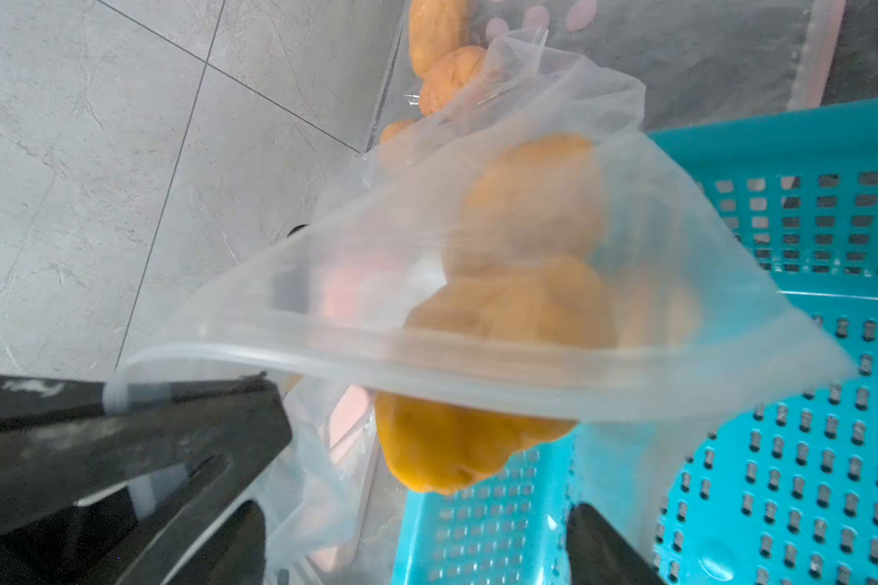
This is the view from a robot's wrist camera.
[INFO] sideways offset of the basket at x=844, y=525 from fingertips: 19.3 cm to the right
[INFO] the smooth brown potato at x=440, y=8 in-plane gripper correction: 1.4 cm to the right and 12.9 cm up
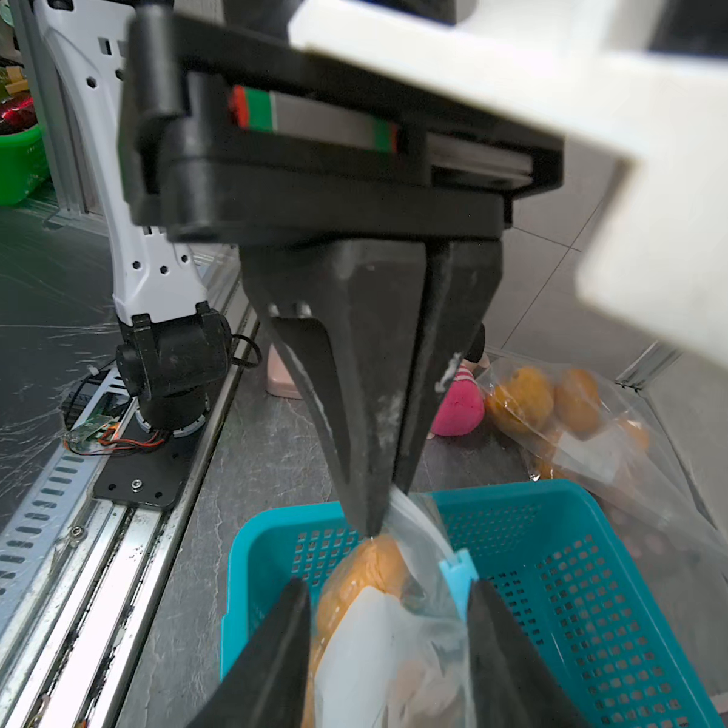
[INFO] sideways offset of the teal basket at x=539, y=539 from fingertips: 15.3 cm to the right
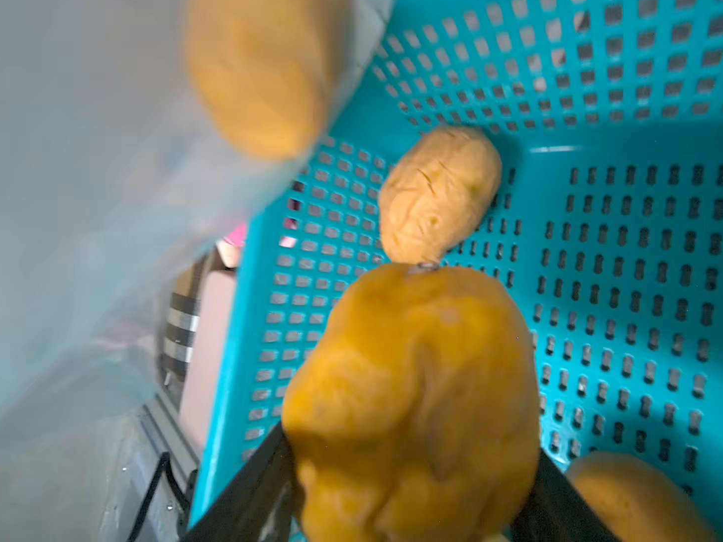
[INFO] sideways offset of the basket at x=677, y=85 from fingertips: 11.0 cm to the right
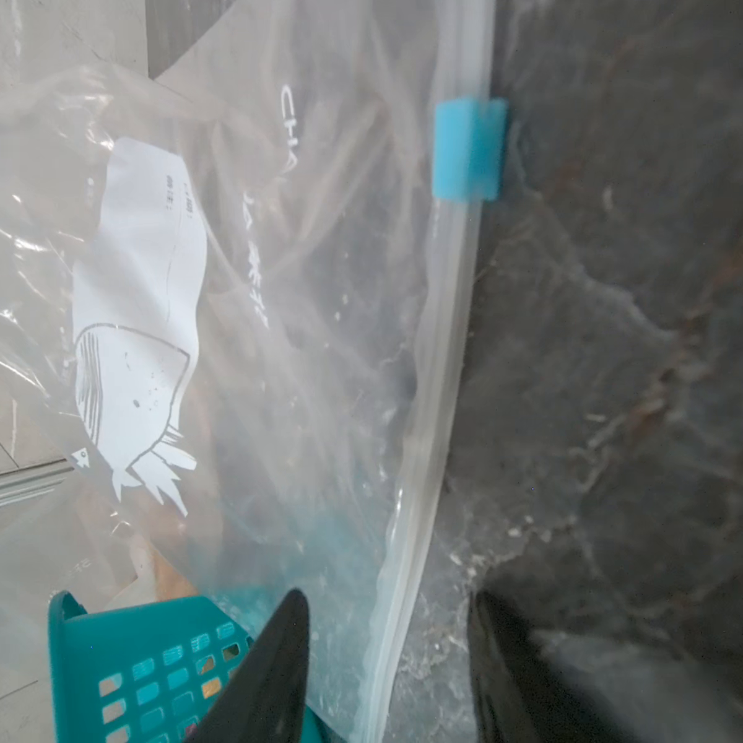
[INFO] sideways offset of the teal basket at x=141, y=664 from fingertips: 12.6 cm to the left
